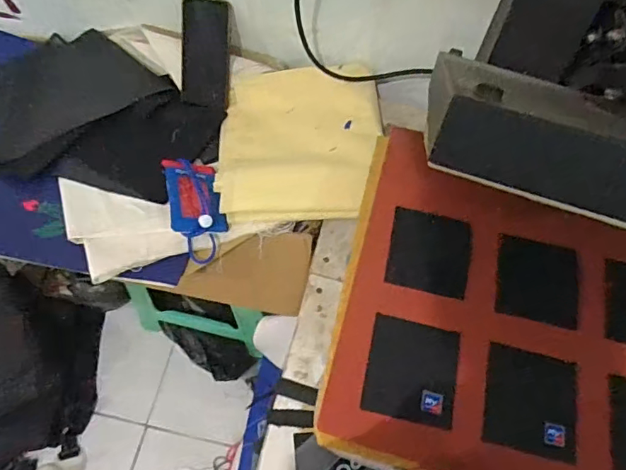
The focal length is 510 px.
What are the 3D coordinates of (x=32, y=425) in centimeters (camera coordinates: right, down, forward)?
(-63.8, 43.2, 114.9)

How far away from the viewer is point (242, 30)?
826mm

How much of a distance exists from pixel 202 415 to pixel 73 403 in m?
0.309

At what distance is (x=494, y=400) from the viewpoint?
1.647 feet

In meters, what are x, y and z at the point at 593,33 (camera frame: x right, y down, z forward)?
(0.318, -0.228, 0.573)

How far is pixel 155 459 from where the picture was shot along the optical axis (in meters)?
1.150

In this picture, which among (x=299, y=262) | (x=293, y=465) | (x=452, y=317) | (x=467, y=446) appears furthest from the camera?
(x=299, y=262)

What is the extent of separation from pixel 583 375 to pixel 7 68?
87.1 cm

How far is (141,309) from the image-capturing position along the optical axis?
123.3cm

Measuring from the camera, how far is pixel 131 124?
0.797 metres

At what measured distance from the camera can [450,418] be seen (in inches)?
19.34

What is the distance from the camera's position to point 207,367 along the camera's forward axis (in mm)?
1213

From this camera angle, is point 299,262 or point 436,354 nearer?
point 436,354

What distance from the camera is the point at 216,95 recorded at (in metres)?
0.808

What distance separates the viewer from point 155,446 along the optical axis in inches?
45.64

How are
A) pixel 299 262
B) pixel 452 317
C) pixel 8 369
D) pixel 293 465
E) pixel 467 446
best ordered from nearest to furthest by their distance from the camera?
pixel 467 446 < pixel 452 317 < pixel 293 465 < pixel 299 262 < pixel 8 369

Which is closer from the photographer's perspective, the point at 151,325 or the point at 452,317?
the point at 452,317

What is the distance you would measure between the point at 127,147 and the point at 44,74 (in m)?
0.170

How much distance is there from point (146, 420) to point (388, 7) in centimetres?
101.3

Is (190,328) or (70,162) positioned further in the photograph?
(190,328)

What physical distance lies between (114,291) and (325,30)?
834mm

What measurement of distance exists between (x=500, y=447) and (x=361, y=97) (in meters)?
0.522

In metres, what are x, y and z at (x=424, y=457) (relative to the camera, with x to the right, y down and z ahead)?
(0.105, 0.209, 0.474)
